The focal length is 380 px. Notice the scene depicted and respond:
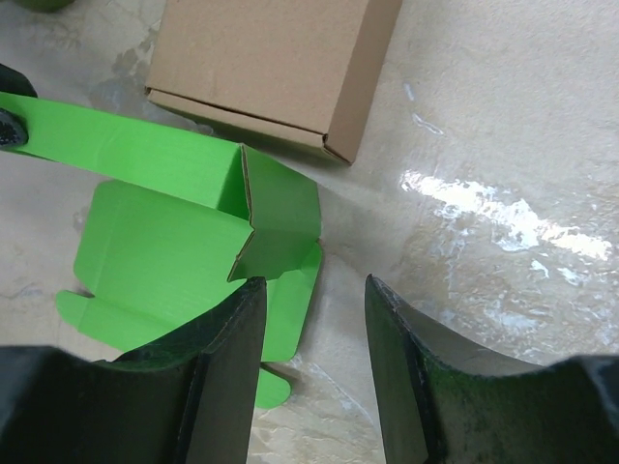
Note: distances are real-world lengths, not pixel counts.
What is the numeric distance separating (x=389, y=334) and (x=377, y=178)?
11.1cm

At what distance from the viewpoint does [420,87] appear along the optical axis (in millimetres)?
186

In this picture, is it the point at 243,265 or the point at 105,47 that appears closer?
the point at 243,265

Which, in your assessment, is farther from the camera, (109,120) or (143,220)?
(143,220)

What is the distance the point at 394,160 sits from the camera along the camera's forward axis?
0.625 ft

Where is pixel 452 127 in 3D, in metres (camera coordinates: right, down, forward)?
(0.065, -0.053, 0.182)

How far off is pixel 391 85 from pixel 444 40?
0.105 ft

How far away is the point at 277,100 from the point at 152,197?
0.12m

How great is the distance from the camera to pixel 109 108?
24.2cm

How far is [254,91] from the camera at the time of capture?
0.16 m

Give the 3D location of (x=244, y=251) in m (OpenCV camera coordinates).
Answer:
(-0.026, 0.005, 0.134)

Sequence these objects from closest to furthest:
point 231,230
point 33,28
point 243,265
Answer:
point 243,265 < point 231,230 < point 33,28

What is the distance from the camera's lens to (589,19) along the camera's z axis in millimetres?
165

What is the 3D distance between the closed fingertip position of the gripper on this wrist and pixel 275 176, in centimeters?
4.5

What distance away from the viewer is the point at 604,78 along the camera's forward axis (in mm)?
163

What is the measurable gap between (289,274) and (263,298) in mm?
60

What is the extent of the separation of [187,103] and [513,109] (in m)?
0.15

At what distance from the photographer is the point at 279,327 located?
200mm

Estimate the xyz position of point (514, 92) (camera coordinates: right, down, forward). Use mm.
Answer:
(91, -67, 174)

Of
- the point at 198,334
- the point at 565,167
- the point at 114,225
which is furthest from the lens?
the point at 114,225

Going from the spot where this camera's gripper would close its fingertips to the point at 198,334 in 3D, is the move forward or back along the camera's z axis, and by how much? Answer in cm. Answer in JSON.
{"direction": "back", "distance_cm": 6.2}

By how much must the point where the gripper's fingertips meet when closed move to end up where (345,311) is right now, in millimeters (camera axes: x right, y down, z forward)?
(16, 21, 50)

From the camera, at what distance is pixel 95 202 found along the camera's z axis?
244mm

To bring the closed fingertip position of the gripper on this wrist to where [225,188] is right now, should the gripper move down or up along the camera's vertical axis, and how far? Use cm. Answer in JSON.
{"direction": "up", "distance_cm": 3.5}

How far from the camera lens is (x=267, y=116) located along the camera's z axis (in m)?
0.15

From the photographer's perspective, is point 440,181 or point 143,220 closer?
point 440,181

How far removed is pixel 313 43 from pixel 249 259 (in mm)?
87
